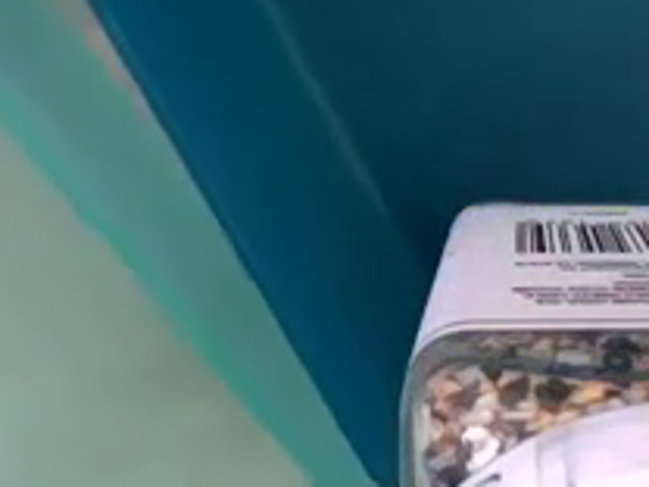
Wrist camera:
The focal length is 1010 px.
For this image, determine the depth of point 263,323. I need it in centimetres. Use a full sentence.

The camera is separated from point 263,323 by 19.0 cm.

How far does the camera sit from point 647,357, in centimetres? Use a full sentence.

Point 647,357 sits 8.4 cm from the camera.

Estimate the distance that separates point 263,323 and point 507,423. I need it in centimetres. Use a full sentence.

The straight-line distance between point 263,323 and point 507,423 is 10.9 cm.

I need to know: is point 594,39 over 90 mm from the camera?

yes

